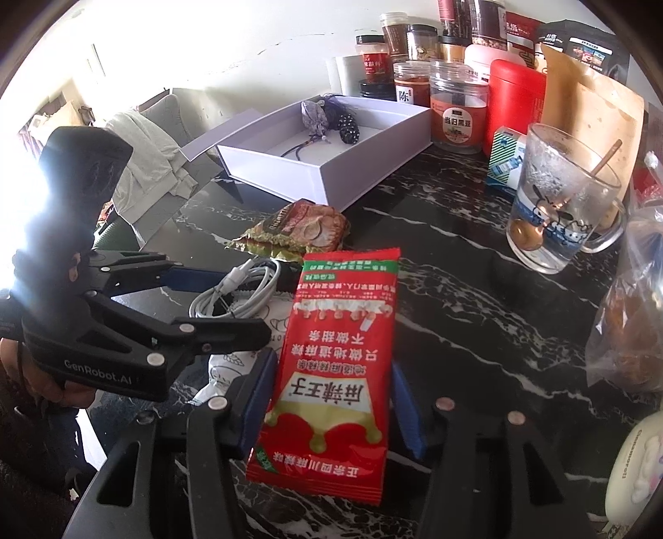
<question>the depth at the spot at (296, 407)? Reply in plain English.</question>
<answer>The spot at (296, 407) sits 3.9 inches from the camera.</answer>
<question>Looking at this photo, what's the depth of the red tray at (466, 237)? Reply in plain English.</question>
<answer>I can't spot any red tray.</answer>
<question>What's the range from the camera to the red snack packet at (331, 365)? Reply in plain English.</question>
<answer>The distance between the lens and the red snack packet at (331, 365) is 4.3 inches.</answer>
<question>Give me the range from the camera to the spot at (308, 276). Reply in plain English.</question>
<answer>The spot at (308, 276) sits 5.5 inches from the camera.</answer>
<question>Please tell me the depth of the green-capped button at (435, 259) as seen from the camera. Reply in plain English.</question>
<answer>This image doesn't seem to have a green-capped button in it.</answer>
